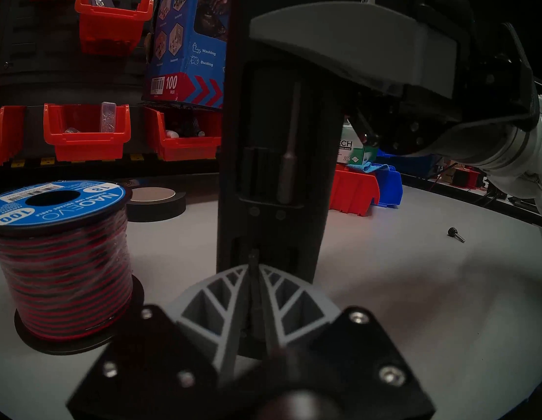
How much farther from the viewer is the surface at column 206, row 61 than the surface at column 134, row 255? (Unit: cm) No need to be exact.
6 centimeters more distance.

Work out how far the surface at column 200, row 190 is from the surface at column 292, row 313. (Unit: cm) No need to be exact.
I'd say 43 centimeters.

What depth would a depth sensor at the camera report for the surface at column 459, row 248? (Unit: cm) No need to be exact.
The surface at column 459, row 248 sits about 33 centimeters away.

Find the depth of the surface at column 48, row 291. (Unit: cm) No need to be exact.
About 10 centimeters from the camera.

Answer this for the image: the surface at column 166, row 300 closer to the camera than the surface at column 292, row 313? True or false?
False.

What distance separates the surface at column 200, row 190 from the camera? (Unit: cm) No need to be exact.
I'd say 48 centimeters.

